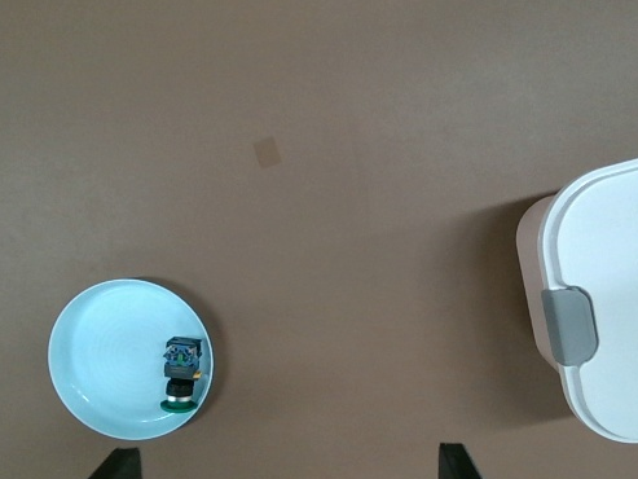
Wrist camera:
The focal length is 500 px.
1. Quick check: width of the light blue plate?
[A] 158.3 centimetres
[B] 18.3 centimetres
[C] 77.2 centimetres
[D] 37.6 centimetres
[B] 18.3 centimetres
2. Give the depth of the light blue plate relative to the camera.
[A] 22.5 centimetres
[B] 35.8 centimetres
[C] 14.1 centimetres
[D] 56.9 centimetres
[D] 56.9 centimetres
